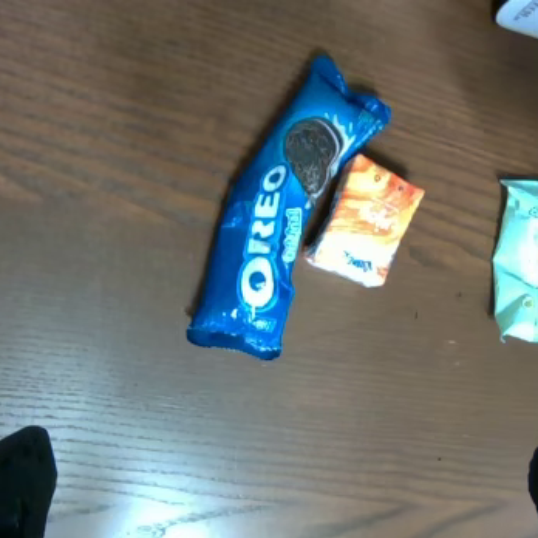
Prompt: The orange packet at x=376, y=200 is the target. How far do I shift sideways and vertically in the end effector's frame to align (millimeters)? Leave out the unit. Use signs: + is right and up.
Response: [54, -21]

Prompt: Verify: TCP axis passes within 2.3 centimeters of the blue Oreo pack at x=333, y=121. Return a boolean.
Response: false

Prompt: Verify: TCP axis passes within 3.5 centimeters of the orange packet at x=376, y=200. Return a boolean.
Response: false

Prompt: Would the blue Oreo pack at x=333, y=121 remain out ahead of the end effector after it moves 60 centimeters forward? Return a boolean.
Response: false

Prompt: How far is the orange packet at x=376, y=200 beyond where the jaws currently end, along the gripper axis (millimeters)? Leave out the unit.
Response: 233

